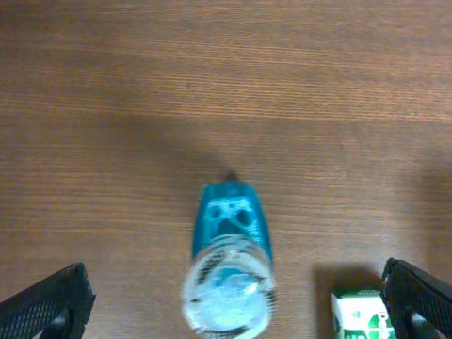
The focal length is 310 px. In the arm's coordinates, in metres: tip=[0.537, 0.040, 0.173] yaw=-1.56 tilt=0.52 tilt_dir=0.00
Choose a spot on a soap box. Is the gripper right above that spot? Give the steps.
Soap box: at (363, 321)
Going straight down, the gripper lands at: (238, 274)
Gap right in the image ≈ 0.102 m
Gap up in the image ≈ -0.078 m
Image right, in the arm's axes = (cos(yaw), sin(yaw)) = (cos(-1.56), sin(-1.56)) = (0.011, -1.000)
Image up, in the arm's axes = (-sin(yaw), cos(yaw)) = (1.000, 0.011)
Move = gap right × image right + gap up × image up = 0.102 × (0.011, -1.000) + (-0.078) × (1.000, 0.011) = (-0.077, -0.103) m
New position = tip + move = (0.537, 0.040) + (-0.077, -0.103) = (0.460, -0.063) m
Distance to move = √((-0.077)² + (-0.103)²) = 0.129 m
Lined up (within 0.02 m)? 0.129 ≥ 0.02, so no
